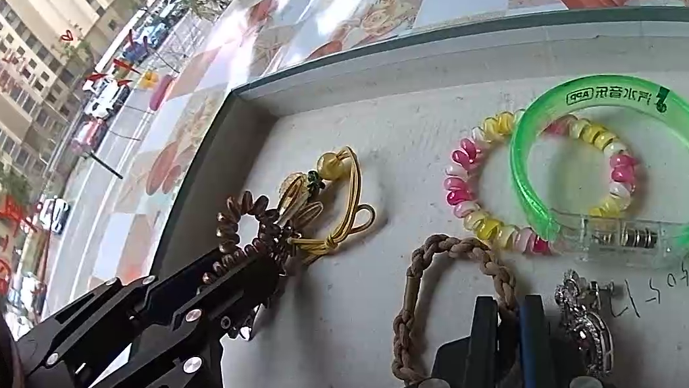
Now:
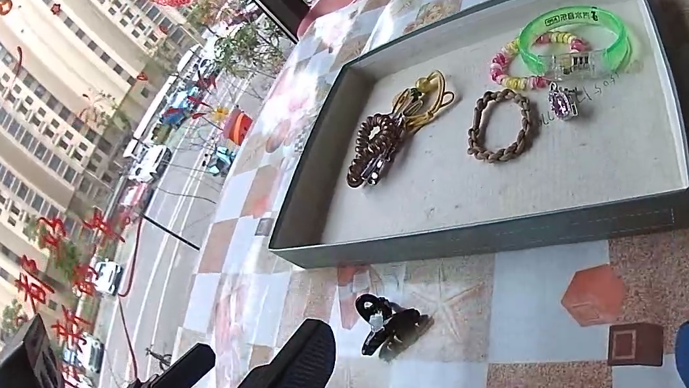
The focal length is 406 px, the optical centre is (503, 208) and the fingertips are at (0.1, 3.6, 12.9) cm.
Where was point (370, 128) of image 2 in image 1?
[242, 222]
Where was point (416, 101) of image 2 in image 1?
[313, 202]
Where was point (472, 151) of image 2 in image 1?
[398, 376]
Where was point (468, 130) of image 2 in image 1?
[395, 319]
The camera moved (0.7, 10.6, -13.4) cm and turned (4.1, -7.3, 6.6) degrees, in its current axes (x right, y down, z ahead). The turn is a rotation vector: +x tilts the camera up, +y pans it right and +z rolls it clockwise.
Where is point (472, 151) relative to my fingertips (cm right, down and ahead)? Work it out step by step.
Same point in image 1: (398, 376)
Lens distortion: large, but it mostly cancels out here
With the camera's turn undone = (398, 376) rotated by (-4.1, 7.3, -6.6) degrees = (471, 415)
Disparity in y = 415 - 151 = 264 px
Pixels from centre = 415 - 208 = 207 px
Depth = (focal length * move down - pixels from centre * move ahead) / disparity = (406 * 10.6 - 207 * (-13.4)) / 264 = (4303.6 - (-2773.8)) / 264 = 7077.4 / 264 = 26.8 cm
Right of the camera = (x - centre x) * depth / focal length = (472 - 503) * 26.8 / 406 = -2.0 cm
Down from the camera = (y - centre y) * depth / focal length = (151 - 208) * 26.8 / 406 = -3.8 cm
From the fingertips = (right, down, depth) - fingertips = (-2.0, -3.8, 26.8) - (0.1, 3.6, 12.9) = (-2.1, -7.4, 13.9) cm
Between the fingers? no
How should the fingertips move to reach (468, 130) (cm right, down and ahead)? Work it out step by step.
Same point in image 1: (395, 319)
Lens distortion: small
With the camera's turn undone = (395, 319) rotated by (-4.1, 7.3, -6.6) degrees = (462, 357)
Disparity in y = 357 - 130 = 227 px
Pixels from centre = 357 - 208 = 149 px
Depth = (focal length * move down - pixels from centre * move ahead) / disparity = (406 * 10.6 - 149 * (-13.4)) / 227 = (4303.6 - (-1996.6)) / 227 = 6300.2 / 227 = 27.8 cm
Right of the camera = (x - centre x) * depth / focal length = (468 - 503) * 27.8 / 406 = -2.4 cm
Down from the camera = (y - centre y) * depth / focal length = (130 - 208) * 27.8 / 406 = -5.3 cm
From the fingertips = (right, down, depth) - fingertips = (-2.4, -5.3, 27.8) - (0.1, 3.6, 12.9) = (-2.5, -8.9, 14.9) cm
Between the fingers? no
